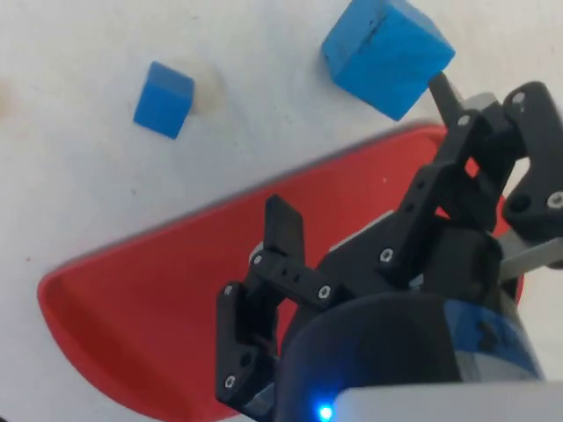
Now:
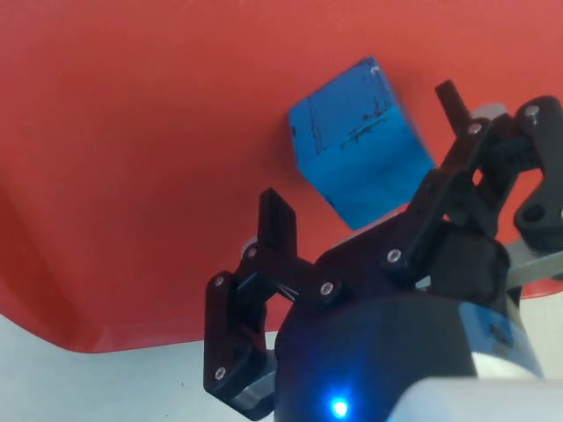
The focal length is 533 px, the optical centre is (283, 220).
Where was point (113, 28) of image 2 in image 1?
[155, 271]
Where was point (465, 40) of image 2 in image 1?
[342, 228]
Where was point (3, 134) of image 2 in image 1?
[116, 327]
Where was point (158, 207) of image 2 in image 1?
[207, 339]
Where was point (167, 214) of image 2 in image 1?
[213, 341]
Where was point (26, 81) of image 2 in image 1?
[121, 302]
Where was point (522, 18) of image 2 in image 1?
[369, 211]
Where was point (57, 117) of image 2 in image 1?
[140, 312]
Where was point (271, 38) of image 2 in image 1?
[235, 254]
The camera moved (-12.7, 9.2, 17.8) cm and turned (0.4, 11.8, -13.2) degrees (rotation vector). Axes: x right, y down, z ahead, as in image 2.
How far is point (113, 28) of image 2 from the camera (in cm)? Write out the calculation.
In image 1: (155, 271)
Lens distortion: small
Without the rotation = (155, 271) rotated by (-0.4, -11.8, 13.2) degrees = (22, 233)
Disparity in y = 233 − 28 = 205 px
Pixels from centre = 233 − 220 = 13 px
Depth = (focal length × move down − pixels from centre × move ahead) ÷ disparity = (533 × 9.2 − 13 × 17.8) ÷ 205 = (4903.6 − 231.4) ÷ 205 = 4672.2 ÷ 205 = 22.8 cm
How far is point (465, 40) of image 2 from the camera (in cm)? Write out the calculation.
In image 1: (342, 228)
Lens distortion: small
Without the rotation = (342, 228) rotated by (-0.4, -11.8, 13.2) degrees = (229, 232)
Disparity in x = 229 − 465 = -236 px
Pixels from centre = 229 − 283 = -54 px
Depth = (focal length × move right − pixels from centre × move ahead) ÷ disparity = (533 × (-12.7) − (-54) × 17.8) ÷ (-236) = (-6769.1 − (-961.2)) ÷ (-236) = -5807.9 ÷ (-236) = 24.6 cm
